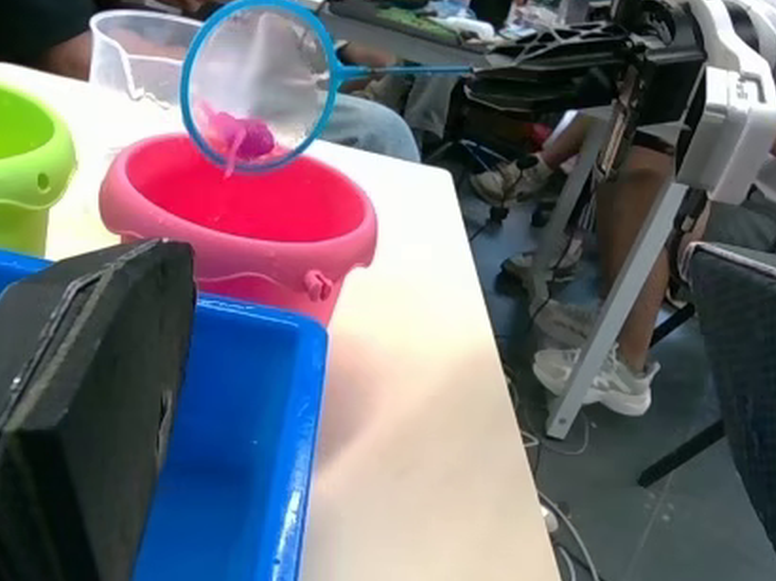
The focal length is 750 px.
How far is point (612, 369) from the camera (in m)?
1.369
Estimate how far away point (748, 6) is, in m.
0.342
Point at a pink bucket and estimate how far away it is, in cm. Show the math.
Location: (290, 248)
Edge pixels: (105, 181), (371, 256)
Span in the image = √((371 - 105)² + (256 - 181)²) = 276 px
Real span ≈ 10.5 cm
Distance from the camera = focal length · real span / span in the image = 750 · 10.5 / 276 = 28.5 cm
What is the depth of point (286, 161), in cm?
30.7
